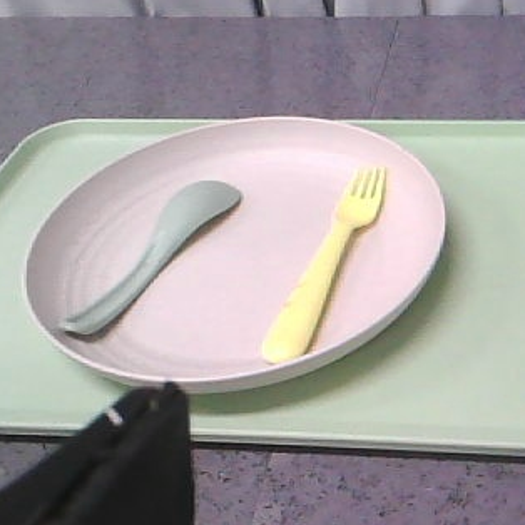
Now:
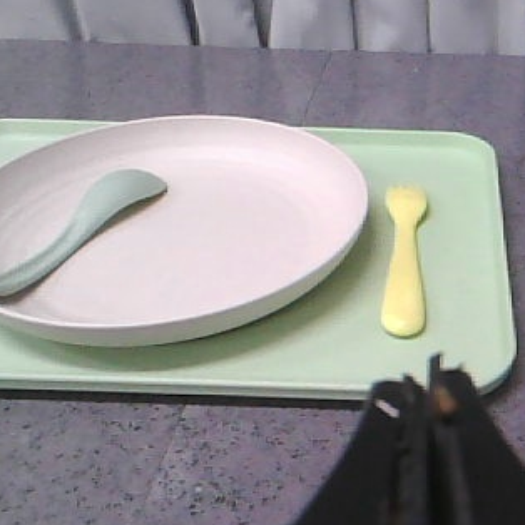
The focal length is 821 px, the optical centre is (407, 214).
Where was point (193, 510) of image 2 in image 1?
out of view
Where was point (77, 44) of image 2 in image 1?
[143, 20]
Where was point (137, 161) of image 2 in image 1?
[212, 169]
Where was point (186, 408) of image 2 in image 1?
[272, 456]
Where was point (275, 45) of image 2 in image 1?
[340, 13]
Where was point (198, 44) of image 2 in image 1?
[263, 15]
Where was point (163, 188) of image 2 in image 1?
[238, 199]
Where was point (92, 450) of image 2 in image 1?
hidden
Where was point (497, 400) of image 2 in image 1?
out of view
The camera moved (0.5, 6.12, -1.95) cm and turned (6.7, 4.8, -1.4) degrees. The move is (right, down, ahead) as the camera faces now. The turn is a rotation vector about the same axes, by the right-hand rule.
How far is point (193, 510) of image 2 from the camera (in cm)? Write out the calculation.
In image 1: out of view, so can't triangulate
Depth by eye ≈ 31.6 cm
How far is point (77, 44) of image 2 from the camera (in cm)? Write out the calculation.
In image 1: (143, 20)
Lens distortion: small
Without the rotation = (143, 20) rotated by (-6.7, -4.8, 1.4) degrees = (75, 108)
Disparity in y = 108 - 44 = 64 px
Pixels from centre = 108 - 214 = -106 px
Depth = (focal length · move down - pixels from centre · move ahead) / disparity = (821 · 6.12 - (-106) · (-1.95)) / 64 = (5024.52 - 206.7) / 64 = 4817.82 / 64 = 75.3 cm
